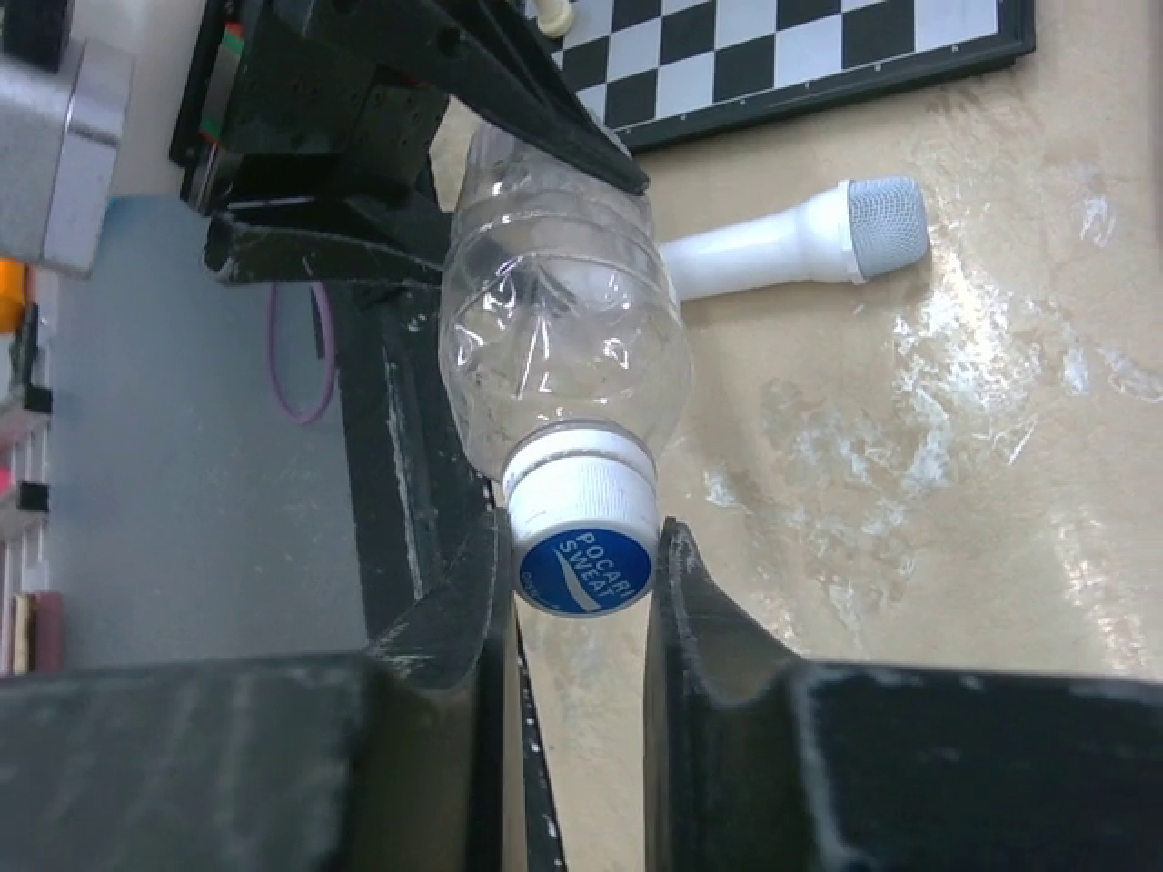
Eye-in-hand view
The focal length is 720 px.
**Question:** Compute the depth of the white microphone at pixel <858, 231> in camera coordinates.
**Answer:** ~32.3 cm

**Question:** Is the breadth of the round white cap at pixel <578, 482> smaller than 1 cm?
**Answer:** no

**Question:** Identify the one closer to the camera: the round white cap at pixel <578, 482> or the bottle at pixel <564, 336>.
**Answer:** the round white cap

